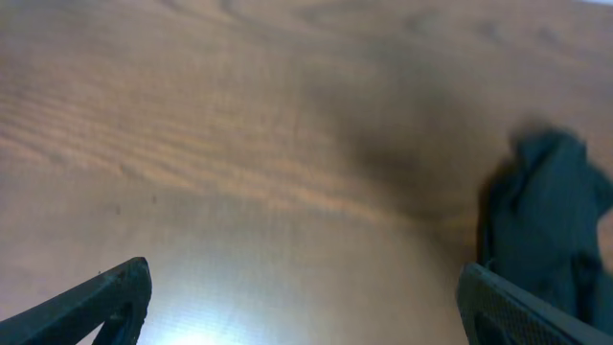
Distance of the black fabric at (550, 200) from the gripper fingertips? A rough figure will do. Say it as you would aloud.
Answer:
three hundred six millimetres
